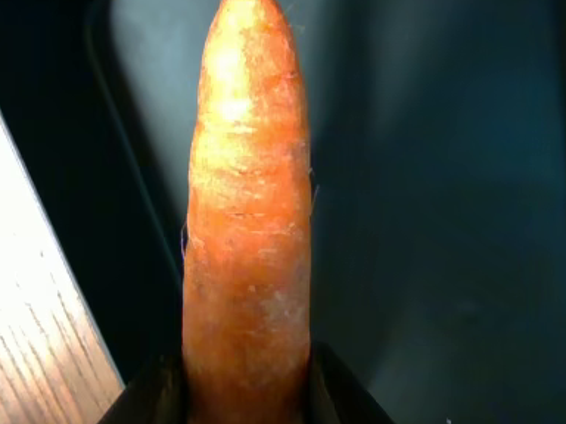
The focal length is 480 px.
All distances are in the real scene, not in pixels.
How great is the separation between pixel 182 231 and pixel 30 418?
0.309ft

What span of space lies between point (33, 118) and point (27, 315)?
2.98 inches

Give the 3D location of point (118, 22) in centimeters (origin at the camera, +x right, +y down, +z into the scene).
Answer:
(-4.4, -5.1, 12.3)

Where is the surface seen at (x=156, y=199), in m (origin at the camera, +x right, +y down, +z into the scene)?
(-0.038, -0.004, 0.141)

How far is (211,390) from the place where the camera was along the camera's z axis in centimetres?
7.7

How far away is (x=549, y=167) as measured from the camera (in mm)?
145

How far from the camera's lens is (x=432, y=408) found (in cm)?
17.2

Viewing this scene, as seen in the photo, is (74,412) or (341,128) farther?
(74,412)

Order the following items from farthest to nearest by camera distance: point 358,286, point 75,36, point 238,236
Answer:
point 358,286 → point 75,36 → point 238,236

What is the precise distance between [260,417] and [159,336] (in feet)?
0.23

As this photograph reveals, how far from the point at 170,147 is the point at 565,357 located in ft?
0.48

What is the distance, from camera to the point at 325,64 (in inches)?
5.14

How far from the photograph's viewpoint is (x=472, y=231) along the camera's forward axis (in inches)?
5.92

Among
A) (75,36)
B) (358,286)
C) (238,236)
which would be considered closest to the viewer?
(238,236)

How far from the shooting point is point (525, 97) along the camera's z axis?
138 millimetres

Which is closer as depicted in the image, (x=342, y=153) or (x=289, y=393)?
(x=289, y=393)

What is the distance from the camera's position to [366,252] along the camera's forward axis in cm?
15.0

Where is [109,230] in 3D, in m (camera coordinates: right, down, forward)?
(-0.047, 0.005, 0.127)

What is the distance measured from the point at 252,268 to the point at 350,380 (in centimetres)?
2.3

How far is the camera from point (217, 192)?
7.7cm

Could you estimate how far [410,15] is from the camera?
0.13 metres

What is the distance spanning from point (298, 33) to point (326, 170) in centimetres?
3.9

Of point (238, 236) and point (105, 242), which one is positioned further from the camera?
point (105, 242)
